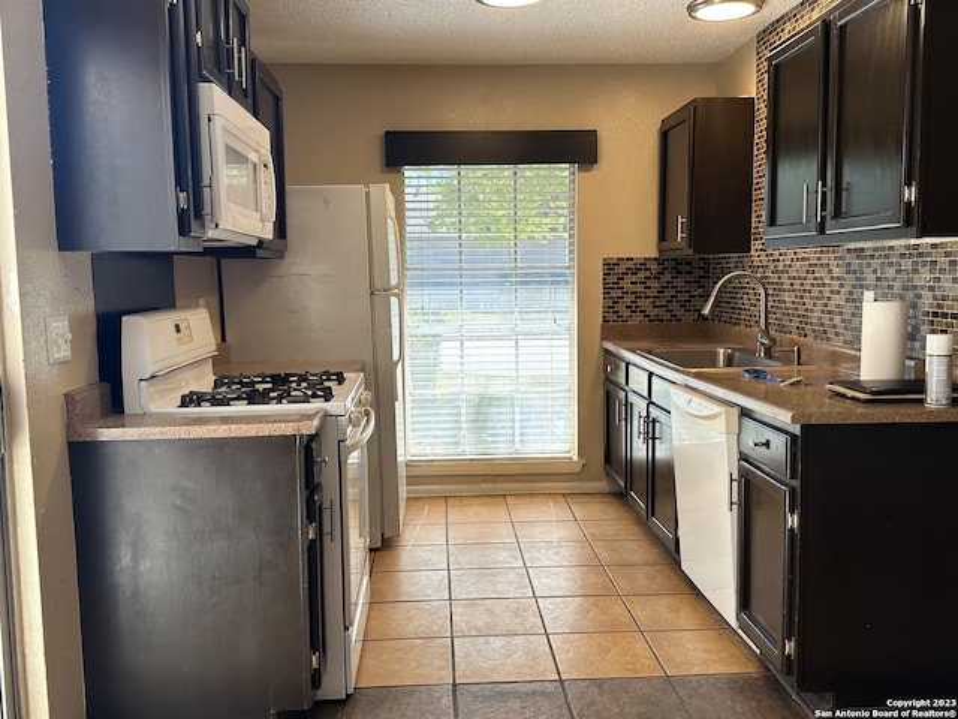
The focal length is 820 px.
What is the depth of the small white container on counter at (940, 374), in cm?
216.8
